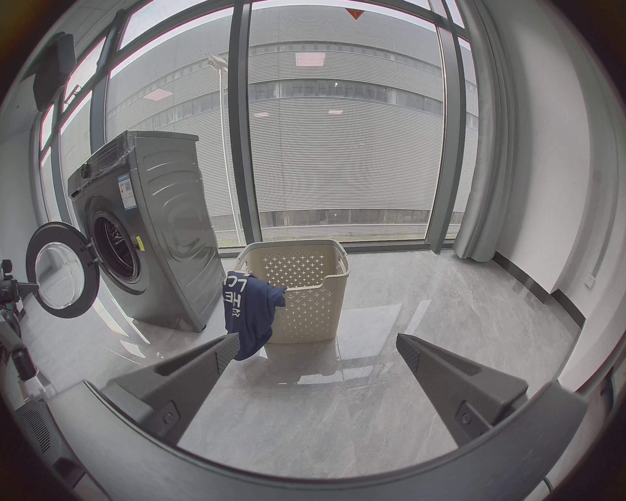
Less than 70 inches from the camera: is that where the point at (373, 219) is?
Yes
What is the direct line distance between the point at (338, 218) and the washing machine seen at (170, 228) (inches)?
42.5 inches
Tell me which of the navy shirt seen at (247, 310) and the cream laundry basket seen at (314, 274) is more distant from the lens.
The cream laundry basket
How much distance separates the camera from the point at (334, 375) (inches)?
20.7 inches
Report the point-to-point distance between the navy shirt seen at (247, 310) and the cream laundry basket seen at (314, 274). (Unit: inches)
14.7 inches
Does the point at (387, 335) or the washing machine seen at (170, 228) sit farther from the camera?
The point at (387, 335)
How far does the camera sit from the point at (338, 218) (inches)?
50.8 inches
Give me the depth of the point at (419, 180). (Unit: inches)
45.7 inches
